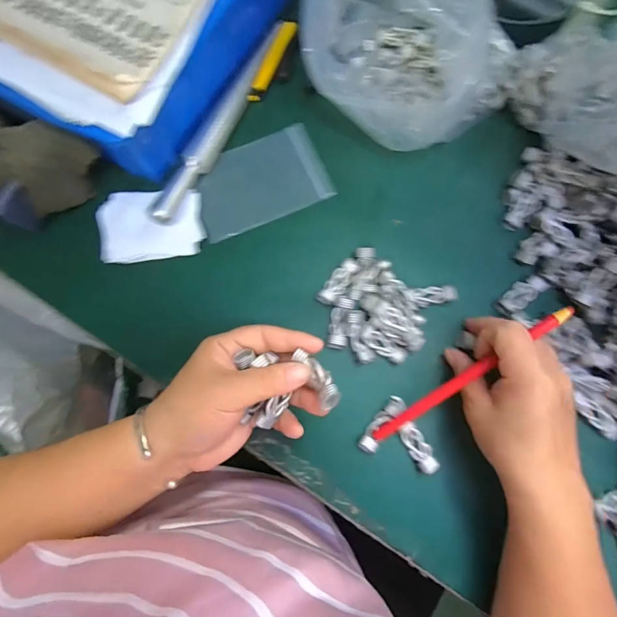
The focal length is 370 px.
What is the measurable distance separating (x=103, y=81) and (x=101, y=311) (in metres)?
0.192

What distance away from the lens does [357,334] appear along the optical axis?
315 millimetres

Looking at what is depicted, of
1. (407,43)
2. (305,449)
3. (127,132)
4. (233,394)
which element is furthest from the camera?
(407,43)

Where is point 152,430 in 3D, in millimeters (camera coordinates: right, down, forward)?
(-97, 75, 230)

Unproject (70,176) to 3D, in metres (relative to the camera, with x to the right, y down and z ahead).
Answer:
(-0.202, -0.112, 0.315)

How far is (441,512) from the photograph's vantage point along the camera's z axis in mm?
296

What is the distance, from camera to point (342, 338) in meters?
0.317

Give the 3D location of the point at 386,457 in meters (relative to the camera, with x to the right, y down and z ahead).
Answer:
(0.064, 0.122, 0.303)

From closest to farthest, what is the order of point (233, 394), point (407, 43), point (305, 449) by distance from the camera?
point (233, 394), point (305, 449), point (407, 43)

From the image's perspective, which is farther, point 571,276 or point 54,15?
point 571,276

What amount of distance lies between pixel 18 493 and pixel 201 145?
0.952ft

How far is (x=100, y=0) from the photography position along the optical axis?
26.7 cm

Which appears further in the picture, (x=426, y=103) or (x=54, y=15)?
(x=426, y=103)

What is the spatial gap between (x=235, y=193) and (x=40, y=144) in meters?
0.154

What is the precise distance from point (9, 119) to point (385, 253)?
333 millimetres

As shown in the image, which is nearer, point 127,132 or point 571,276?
point 127,132

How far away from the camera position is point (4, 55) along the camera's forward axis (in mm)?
253

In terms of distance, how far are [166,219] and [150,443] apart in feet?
0.610

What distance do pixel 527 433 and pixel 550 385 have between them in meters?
0.034

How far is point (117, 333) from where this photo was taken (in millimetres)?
356

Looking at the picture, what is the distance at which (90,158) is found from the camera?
324 millimetres

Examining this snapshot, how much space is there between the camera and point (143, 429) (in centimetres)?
23.2

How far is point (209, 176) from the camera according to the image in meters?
0.337
